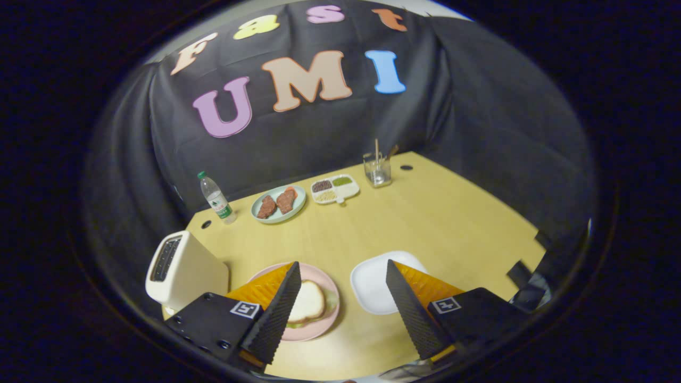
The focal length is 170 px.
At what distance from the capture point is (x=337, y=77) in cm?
62.6

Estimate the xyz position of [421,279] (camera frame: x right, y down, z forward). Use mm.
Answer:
(53, 65, 102)

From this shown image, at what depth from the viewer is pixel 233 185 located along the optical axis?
0.783 metres

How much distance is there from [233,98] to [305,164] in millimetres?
548

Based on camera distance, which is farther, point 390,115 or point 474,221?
point 390,115

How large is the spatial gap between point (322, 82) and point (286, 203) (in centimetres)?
63.9

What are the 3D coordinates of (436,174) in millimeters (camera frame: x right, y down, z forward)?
(352, -108, 604)

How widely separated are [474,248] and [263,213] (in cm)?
61.8

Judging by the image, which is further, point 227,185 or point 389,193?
point 227,185

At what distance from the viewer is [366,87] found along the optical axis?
685 millimetres

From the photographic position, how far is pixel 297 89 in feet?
2.022

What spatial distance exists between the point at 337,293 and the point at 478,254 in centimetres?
30.5

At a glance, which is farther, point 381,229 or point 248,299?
point 381,229

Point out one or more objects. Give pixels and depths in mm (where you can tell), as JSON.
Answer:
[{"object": "white tray", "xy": [372, 287], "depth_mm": 270}, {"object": "pink plate", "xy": [327, 325], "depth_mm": 206}, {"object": "water bottle", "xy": [215, 198]}, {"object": "table", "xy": [425, 223], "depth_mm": 396}, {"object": "white toaster", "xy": [183, 270]}]

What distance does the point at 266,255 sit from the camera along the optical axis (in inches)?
15.52

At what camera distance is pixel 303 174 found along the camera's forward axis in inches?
33.83

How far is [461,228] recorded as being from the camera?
35.3 cm

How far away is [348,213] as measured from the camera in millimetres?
499
